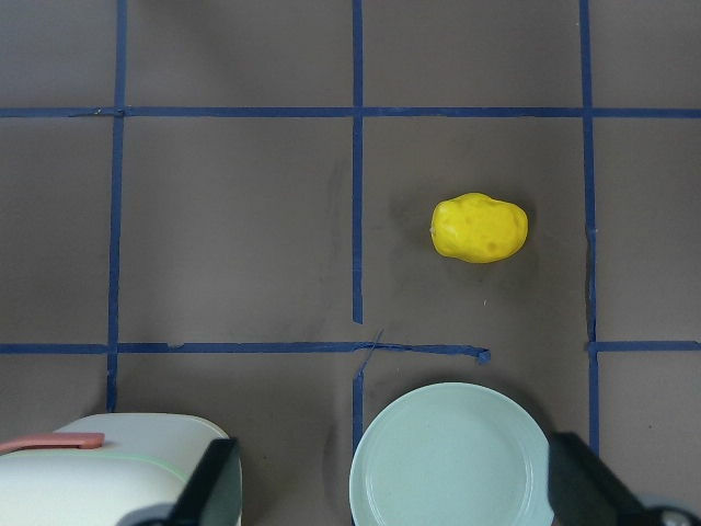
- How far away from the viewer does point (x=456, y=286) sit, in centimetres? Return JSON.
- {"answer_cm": 51}
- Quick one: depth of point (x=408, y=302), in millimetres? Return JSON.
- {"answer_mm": 511}
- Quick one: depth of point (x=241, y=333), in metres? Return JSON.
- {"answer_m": 0.51}
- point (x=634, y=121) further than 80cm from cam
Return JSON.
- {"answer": false}
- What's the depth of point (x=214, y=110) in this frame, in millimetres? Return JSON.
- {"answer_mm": 516}
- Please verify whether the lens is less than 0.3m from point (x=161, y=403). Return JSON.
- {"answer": false}
